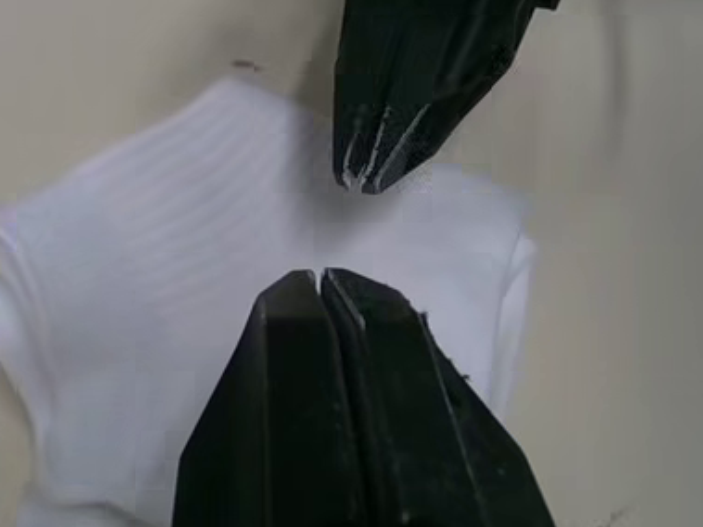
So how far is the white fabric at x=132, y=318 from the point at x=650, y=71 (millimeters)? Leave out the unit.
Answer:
191
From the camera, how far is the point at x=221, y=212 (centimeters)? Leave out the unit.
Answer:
17.1
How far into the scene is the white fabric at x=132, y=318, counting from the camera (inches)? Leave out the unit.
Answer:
5.9
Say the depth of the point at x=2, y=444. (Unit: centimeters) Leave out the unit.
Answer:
14.1
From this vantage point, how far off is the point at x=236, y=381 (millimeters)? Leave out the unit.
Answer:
73
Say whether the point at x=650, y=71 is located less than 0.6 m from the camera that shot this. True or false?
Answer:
True.
